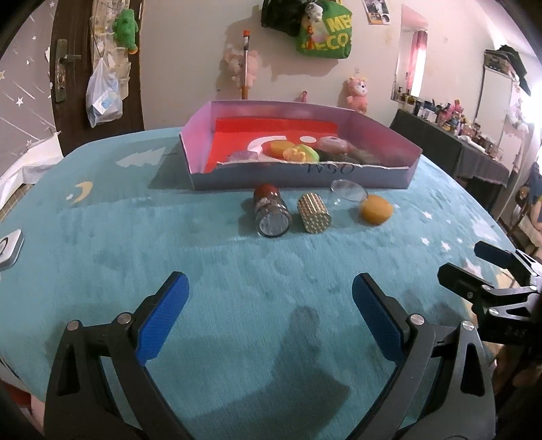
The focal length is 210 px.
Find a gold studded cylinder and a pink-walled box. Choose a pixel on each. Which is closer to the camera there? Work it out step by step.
Gold studded cylinder: pixel (313, 211), depth ≈ 17.6 cm
Pink-walled box: pixel (398, 155), depth ≈ 28.6 cm
Depths: 17.6 < 28.6
Closer to the camera: gold studded cylinder
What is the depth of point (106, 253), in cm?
14.5
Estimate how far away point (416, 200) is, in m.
0.248
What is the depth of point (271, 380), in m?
0.091
